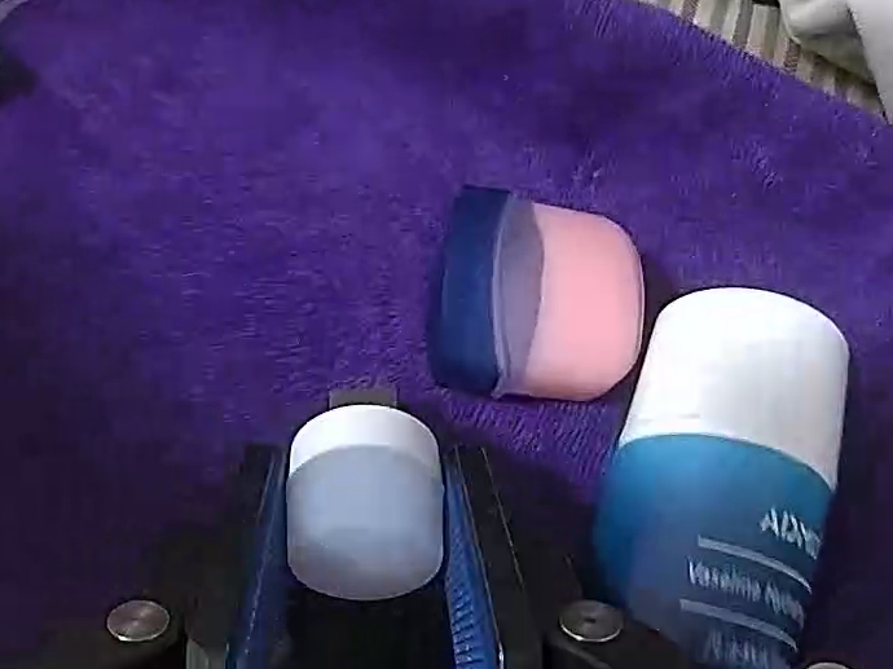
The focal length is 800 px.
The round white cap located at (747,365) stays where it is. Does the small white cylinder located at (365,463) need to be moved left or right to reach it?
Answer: right
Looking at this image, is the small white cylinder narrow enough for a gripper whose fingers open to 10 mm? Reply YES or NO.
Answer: NO
